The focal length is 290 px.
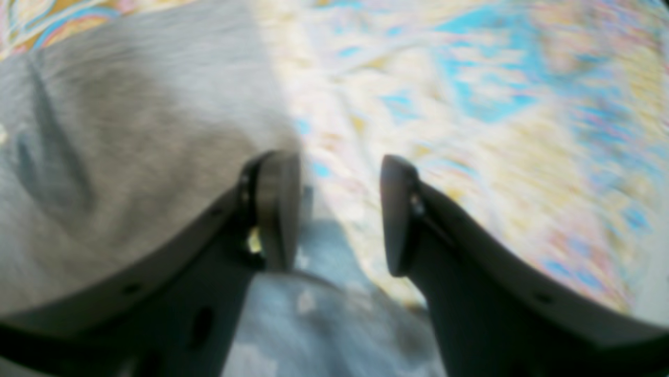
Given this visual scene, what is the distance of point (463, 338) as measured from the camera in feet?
0.231

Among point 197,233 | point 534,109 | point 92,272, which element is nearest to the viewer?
point 197,233

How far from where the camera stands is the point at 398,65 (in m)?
0.207

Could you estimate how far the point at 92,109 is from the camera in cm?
16.4

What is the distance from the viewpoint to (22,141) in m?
0.156

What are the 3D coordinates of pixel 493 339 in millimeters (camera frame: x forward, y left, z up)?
(60, -34, -32)

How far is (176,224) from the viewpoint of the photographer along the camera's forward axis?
17.3 centimetres

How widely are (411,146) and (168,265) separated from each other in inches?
7.04

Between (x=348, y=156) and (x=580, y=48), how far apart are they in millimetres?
231

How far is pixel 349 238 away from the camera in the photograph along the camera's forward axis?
0.197 meters

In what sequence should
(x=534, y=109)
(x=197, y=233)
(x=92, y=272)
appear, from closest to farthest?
(x=197, y=233) < (x=92, y=272) < (x=534, y=109)

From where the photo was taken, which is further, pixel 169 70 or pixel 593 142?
pixel 593 142

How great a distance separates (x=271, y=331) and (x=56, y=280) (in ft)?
0.412

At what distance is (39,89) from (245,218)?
0.169m

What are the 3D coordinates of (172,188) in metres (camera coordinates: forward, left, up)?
(0.173, 0.097, 0.001)

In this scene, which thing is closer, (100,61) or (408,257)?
(408,257)

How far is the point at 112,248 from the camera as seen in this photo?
0.165 m

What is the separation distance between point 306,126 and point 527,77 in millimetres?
187

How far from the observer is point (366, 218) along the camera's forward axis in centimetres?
20.0

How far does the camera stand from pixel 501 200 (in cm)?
22.5

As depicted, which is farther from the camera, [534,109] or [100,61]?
[534,109]

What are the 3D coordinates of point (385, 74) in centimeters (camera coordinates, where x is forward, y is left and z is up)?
(20.5, -3.7, 8.2)

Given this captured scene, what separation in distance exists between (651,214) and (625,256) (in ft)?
0.167
